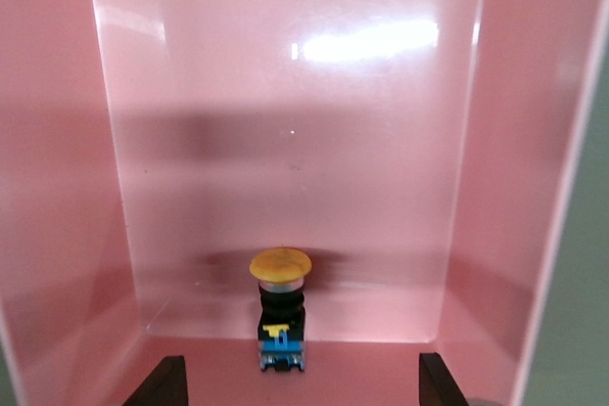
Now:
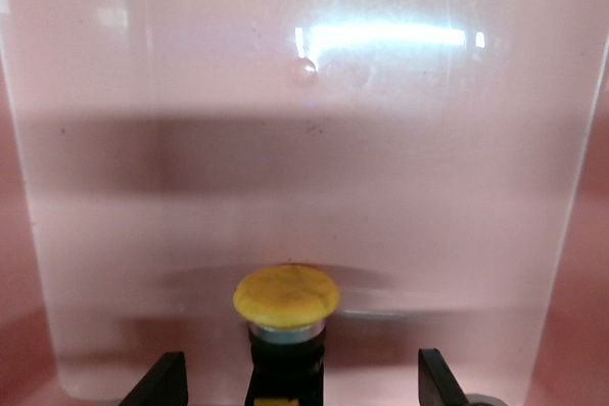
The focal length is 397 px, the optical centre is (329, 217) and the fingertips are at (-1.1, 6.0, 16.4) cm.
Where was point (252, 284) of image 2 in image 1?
[260, 260]
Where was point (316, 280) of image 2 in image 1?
[297, 257]
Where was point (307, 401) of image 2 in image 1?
[293, 326]
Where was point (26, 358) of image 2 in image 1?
[121, 297]
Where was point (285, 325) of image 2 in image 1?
[279, 281]
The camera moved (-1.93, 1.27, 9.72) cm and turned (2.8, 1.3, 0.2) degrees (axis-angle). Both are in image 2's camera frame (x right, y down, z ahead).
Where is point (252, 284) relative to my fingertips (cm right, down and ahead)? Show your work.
In image 1: (260, 260)
Lens distortion: small
With the camera's turn undone = (260, 260) rotated by (-2.8, -1.3, -0.2) degrees = (250, 280)
Disparity in y = 280 - 284 = -4 px, too small to triangulate
Depth by eye ≈ 14.6 cm
Right of the camera = (x - centre x) · depth / focal length = (252 - 329) · 14.6 / 397 = -2.8 cm
Down from the camera = (y - centre y) · depth / focal length = (284 - 217) · 14.6 / 397 = 2.5 cm
Offset = (right, down, depth) - fingertips = (-2.8, 2.5, 14.6) - (-1.1, 6.0, 16.4) = (-1.7, -3.5, -1.8) cm
Between the fingers? no
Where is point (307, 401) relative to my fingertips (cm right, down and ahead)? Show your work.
In image 1: (293, 326)
Lens distortion: small
With the camera's turn undone = (293, 326) rotated by (-2.8, -1.3, -0.2) degrees = (284, 348)
Disparity in y = 348 - 401 = -53 px
Pixels from centre = 348 - 217 = 131 px
Depth = (focal length · move down - pixels from centre · move ahead) / disparity = (397 · 1.27 - 131 · 9.72) / (-53) = (504.19 - 1273.32) / (-53) = -769.13 / (-53) = 14.5 cm
Right of the camera = (x - centre x) · depth / focal length = (307 - 329) · 14.5 / 397 = -0.8 cm
Down from the camera = (y - centre y) · depth / focal length = (401 - 217) · 14.5 / 397 = 6.7 cm
Offset = (right, down, depth) - fingertips = (-0.8, 6.7, 14.5) - (-1.1, 6.0, 16.4) = (0.3, 0.7, -1.9) cm
Between the fingers? yes
